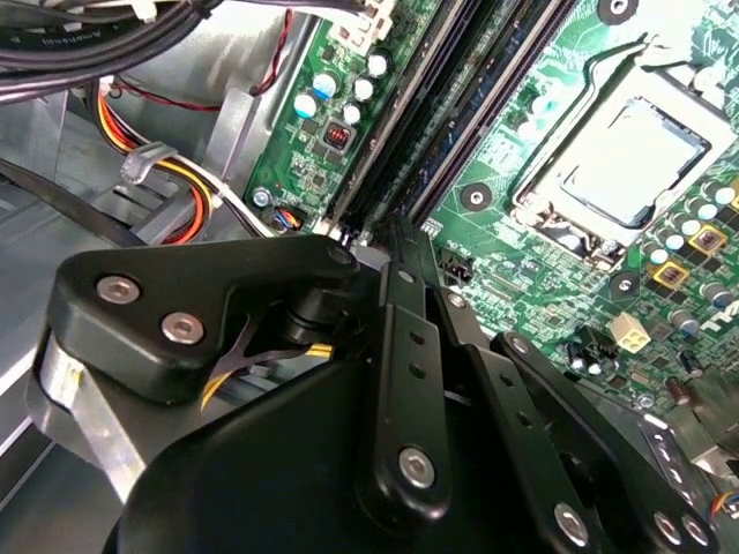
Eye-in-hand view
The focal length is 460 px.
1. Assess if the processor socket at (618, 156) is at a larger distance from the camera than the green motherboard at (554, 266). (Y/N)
N
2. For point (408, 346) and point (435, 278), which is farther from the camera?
point (435, 278)
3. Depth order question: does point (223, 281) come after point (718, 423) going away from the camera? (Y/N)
N
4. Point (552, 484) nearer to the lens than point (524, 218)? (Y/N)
Y
